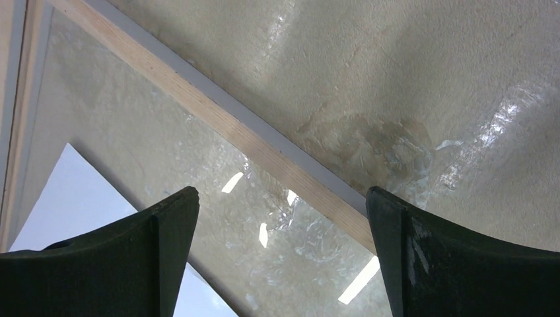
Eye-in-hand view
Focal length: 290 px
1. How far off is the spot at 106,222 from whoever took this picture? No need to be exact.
25 cm
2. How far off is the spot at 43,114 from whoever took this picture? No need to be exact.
23 cm
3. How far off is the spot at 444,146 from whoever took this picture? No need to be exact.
14 cm
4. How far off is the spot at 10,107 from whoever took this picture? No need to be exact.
22 cm
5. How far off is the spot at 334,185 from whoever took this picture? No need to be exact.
16 cm
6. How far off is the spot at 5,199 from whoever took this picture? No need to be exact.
27 cm
